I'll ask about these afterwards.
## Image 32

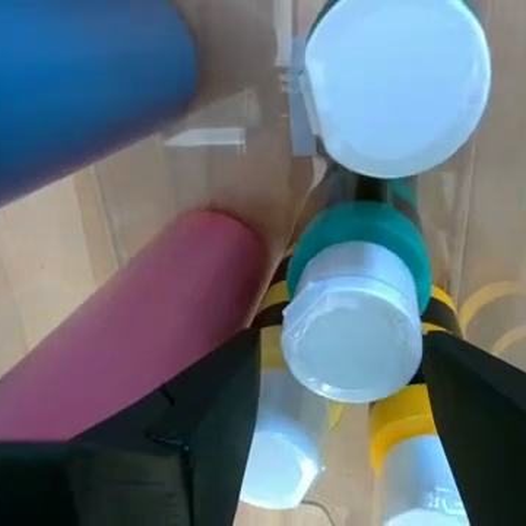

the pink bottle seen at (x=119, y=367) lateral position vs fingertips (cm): left by 5
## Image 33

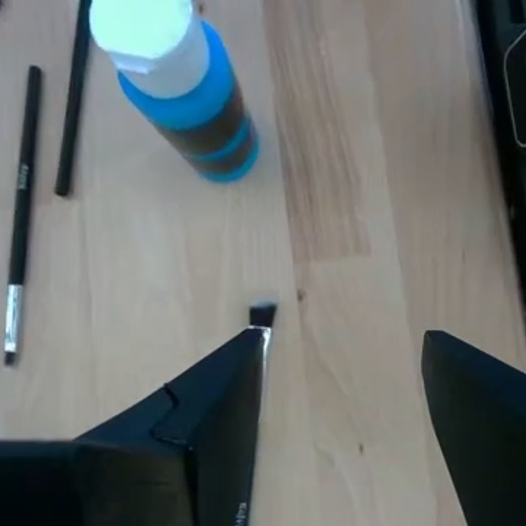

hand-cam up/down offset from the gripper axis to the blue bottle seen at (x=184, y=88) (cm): up by 6
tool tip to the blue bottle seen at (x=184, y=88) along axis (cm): 5
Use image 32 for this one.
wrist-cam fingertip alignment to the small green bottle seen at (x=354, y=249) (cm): right by 0; up by 3
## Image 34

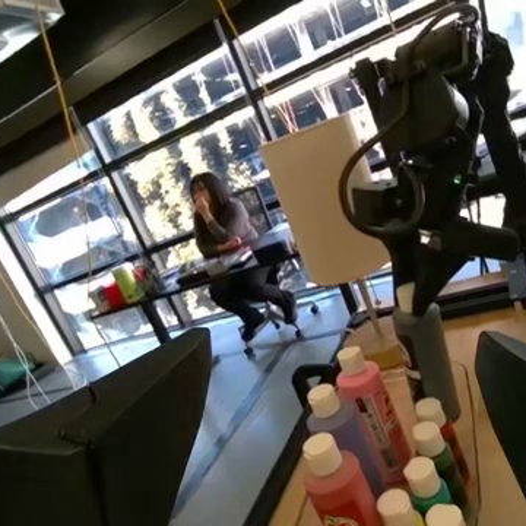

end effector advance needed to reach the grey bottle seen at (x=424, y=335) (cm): 33
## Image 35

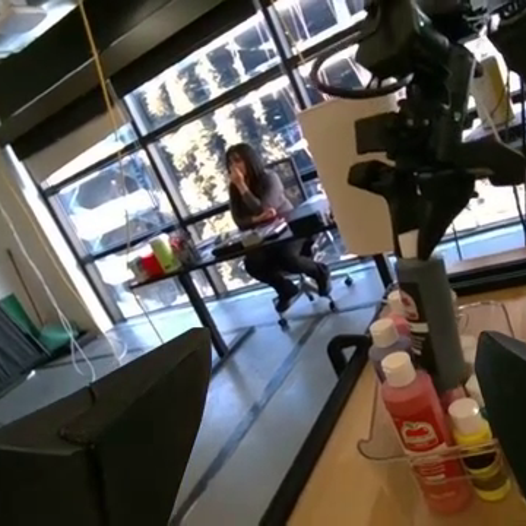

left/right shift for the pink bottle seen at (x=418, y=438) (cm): right by 10
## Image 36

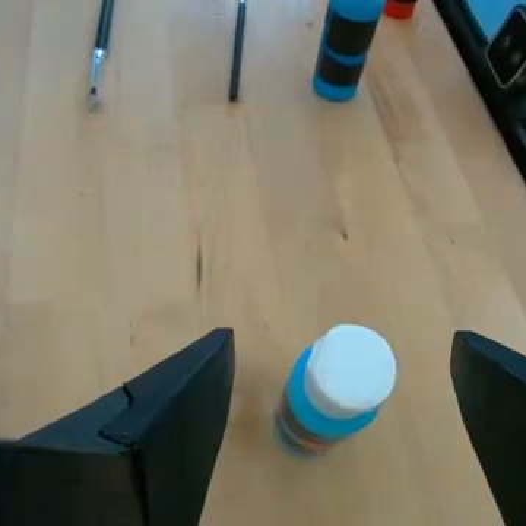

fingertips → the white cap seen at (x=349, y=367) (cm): 4
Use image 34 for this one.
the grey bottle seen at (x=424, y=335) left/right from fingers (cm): right by 12
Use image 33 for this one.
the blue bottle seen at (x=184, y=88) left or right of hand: left
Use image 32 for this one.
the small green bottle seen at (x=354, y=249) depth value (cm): 9
